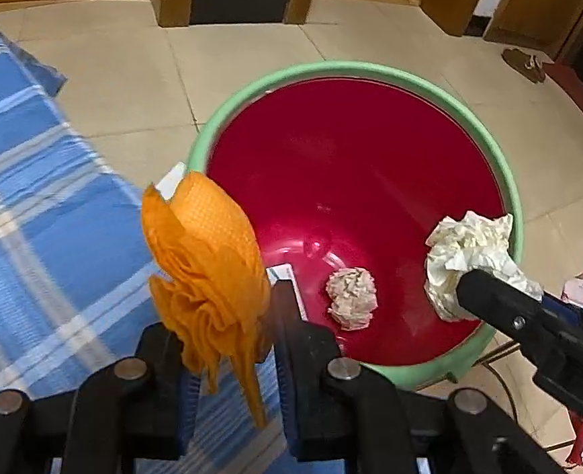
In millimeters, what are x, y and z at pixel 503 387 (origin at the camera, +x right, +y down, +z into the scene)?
(478, 347, 797)

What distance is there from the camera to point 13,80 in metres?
0.211

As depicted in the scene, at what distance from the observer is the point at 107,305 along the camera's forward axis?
0.524ft

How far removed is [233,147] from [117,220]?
0.429 ft

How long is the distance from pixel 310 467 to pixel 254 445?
24mm

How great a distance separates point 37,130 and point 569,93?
241.3 cm

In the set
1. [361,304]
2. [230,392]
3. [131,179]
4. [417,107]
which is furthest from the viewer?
[131,179]

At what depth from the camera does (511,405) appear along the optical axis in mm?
780

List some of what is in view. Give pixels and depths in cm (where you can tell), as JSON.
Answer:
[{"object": "orange mesh wad", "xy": [207, 271]}, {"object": "pinkish paper ball", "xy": [352, 298], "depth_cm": 45.2}, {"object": "red basin", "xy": [358, 169], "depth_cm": 40.4}]

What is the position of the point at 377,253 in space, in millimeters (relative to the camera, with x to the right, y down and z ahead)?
(100, 20, 470)

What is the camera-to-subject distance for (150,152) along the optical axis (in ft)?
2.959

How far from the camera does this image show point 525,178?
1.235 metres

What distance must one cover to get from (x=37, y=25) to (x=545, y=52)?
265.3 cm

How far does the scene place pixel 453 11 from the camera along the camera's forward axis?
163.9cm

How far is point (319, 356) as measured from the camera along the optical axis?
0.089 meters

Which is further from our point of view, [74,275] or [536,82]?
[536,82]

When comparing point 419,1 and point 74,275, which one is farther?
point 419,1

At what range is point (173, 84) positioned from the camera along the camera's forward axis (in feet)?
3.420
